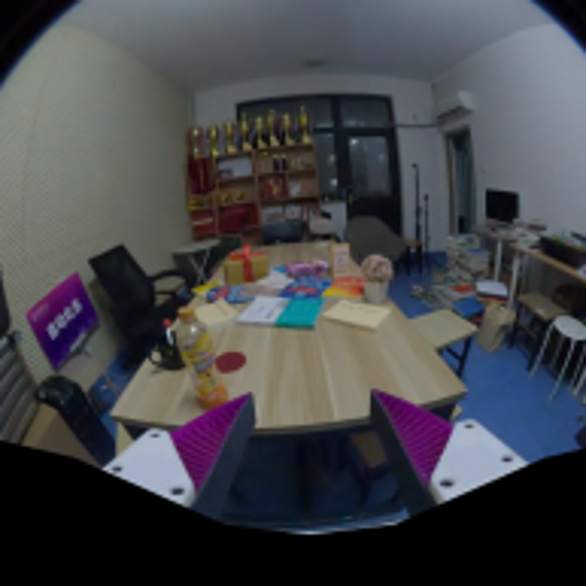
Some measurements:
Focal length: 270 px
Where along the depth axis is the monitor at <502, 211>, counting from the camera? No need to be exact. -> Depth: 206 cm.
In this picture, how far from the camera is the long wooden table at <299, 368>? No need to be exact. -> The depth is 63 cm.
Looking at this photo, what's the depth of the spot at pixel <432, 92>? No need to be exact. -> Looks like 285 cm.
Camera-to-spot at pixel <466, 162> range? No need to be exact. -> Close to 295 cm.
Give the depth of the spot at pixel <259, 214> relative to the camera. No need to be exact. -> It's roughly 340 cm from the lens.
